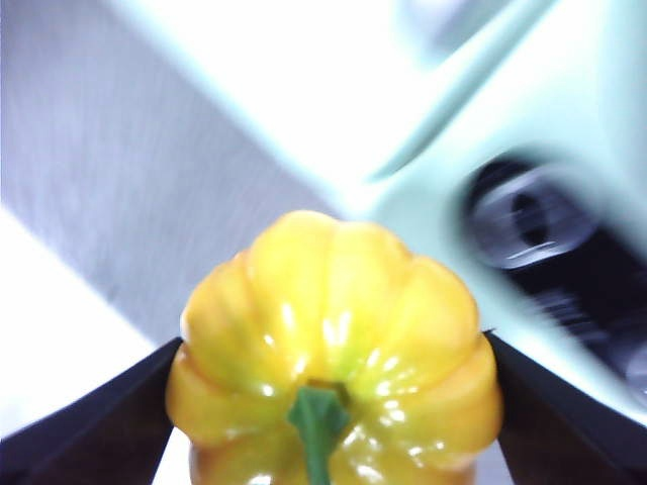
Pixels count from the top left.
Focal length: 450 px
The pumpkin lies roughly 3.1 cm from the fingertips.
